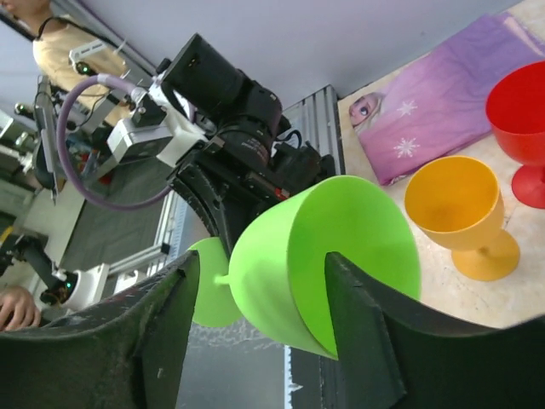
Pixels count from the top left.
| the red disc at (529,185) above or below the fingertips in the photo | Above. |
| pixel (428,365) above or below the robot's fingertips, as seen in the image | Below. |
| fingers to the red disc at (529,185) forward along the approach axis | 8 inches. |
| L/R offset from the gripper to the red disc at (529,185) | 13 inches right. |
